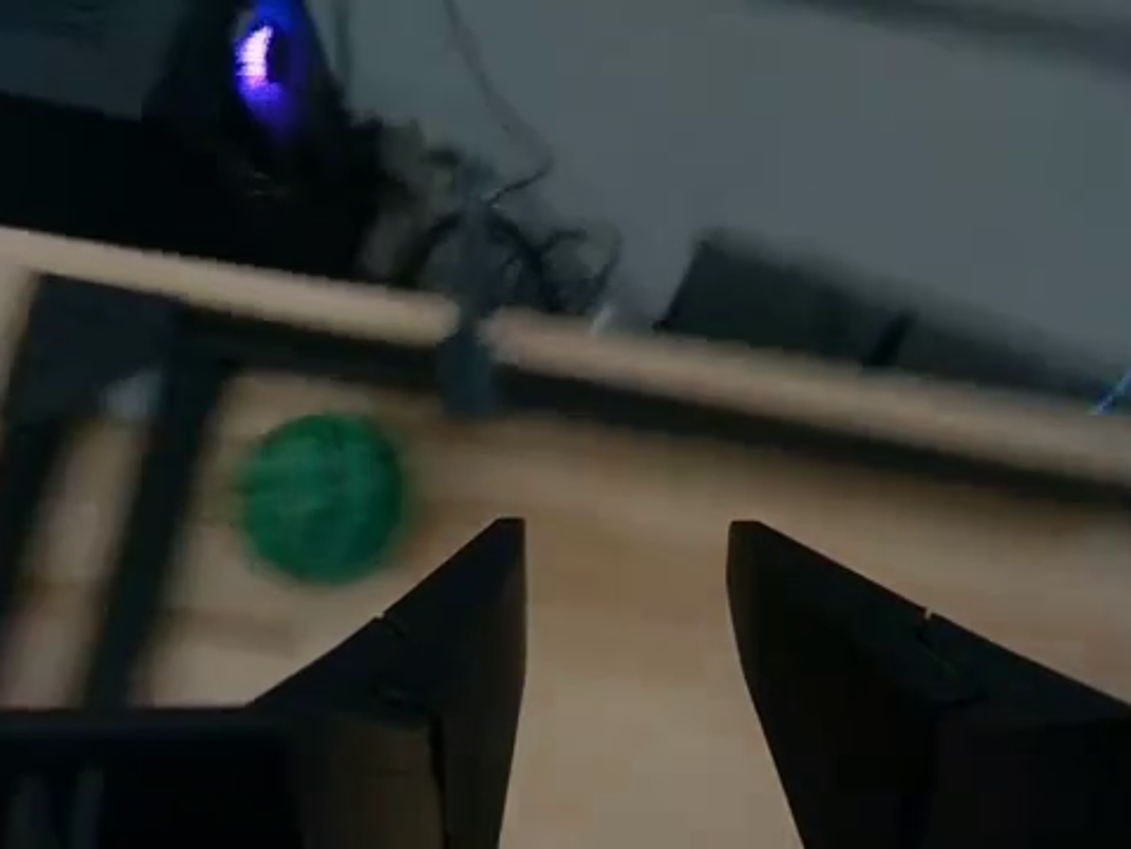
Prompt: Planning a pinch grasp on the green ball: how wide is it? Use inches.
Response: 2.1 inches

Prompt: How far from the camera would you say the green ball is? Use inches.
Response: 10.0 inches

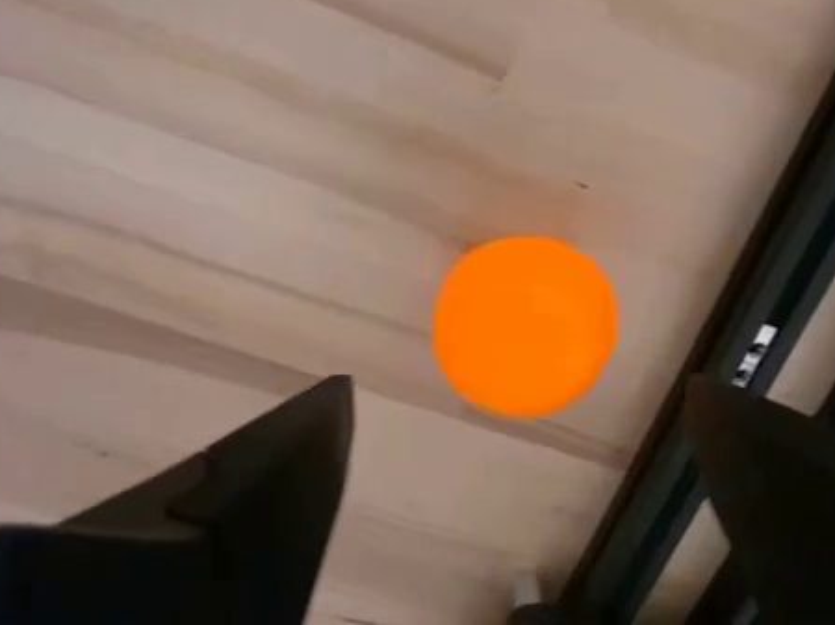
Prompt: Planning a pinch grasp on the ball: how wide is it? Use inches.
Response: 2.1 inches

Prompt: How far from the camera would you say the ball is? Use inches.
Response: 6.4 inches

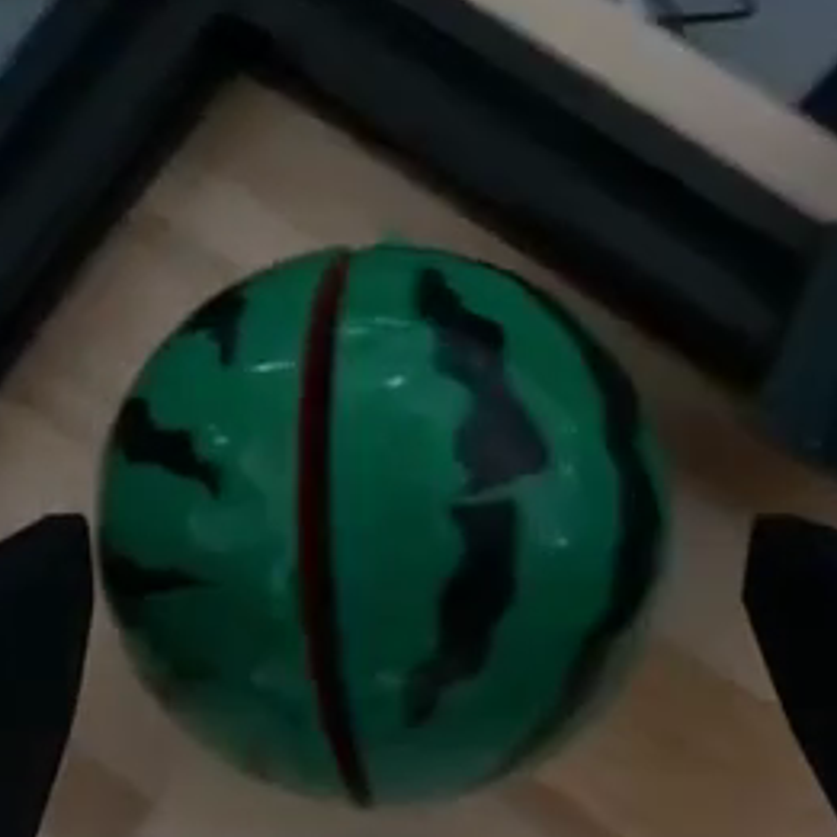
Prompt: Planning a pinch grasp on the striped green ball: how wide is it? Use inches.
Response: 2.3 inches

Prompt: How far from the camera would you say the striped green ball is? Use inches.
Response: 3.9 inches

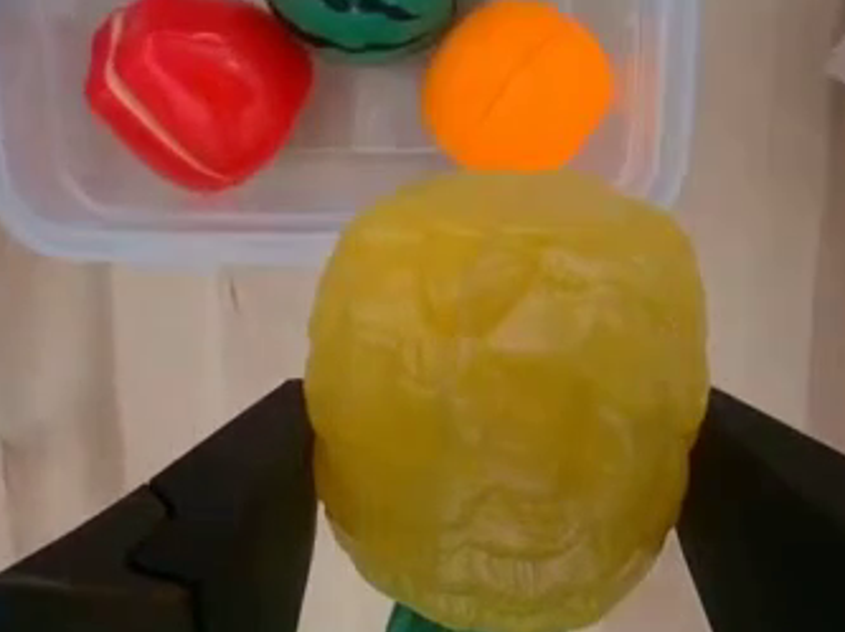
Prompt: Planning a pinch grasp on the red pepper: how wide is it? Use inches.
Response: 2.3 inches

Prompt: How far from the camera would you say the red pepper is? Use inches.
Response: 8.6 inches

